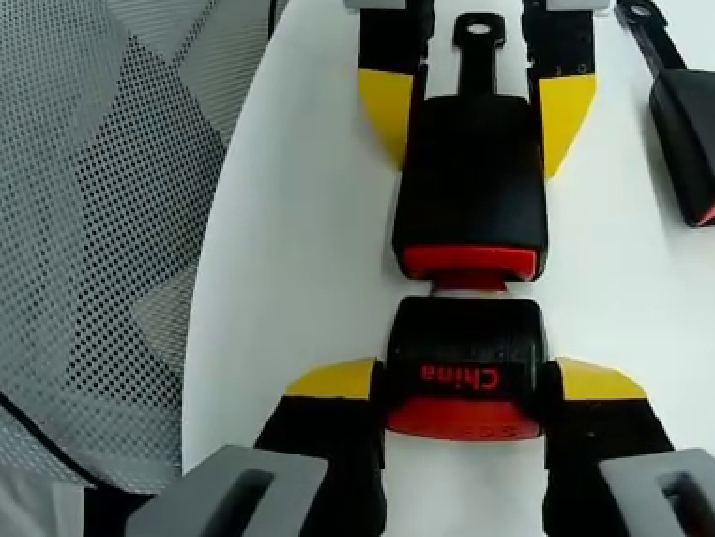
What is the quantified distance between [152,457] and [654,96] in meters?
0.287

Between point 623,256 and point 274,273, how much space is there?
14.3 cm

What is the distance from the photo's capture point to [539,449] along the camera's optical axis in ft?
0.389

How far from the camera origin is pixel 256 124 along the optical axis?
0.663ft

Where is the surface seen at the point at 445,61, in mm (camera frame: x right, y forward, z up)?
(42, 179, 105)

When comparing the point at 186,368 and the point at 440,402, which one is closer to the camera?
the point at 440,402

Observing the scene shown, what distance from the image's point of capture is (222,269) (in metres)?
0.177

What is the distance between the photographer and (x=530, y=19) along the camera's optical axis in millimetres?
102

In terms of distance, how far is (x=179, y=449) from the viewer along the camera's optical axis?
0.552ft

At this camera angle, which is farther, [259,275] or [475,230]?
[259,275]

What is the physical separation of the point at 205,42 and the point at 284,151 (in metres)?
0.152

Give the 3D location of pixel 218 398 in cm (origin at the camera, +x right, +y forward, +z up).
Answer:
(-6.1, 15.7, -5.7)

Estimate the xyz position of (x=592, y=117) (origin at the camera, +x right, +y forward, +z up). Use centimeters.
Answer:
(10.7, 15.0, 6.8)

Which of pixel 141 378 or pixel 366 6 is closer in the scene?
pixel 366 6

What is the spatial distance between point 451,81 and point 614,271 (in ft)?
0.384

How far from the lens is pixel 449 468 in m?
0.126

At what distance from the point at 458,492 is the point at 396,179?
128 mm

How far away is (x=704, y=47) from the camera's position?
14.0 centimetres

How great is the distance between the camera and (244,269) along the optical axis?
173 mm

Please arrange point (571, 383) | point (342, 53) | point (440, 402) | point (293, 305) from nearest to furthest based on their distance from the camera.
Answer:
1. point (571, 383)
2. point (440, 402)
3. point (293, 305)
4. point (342, 53)

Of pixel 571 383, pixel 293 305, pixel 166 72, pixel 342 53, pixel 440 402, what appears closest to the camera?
pixel 571 383

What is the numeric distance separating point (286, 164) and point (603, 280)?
0.150 metres

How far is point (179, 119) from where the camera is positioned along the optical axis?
0.786 ft
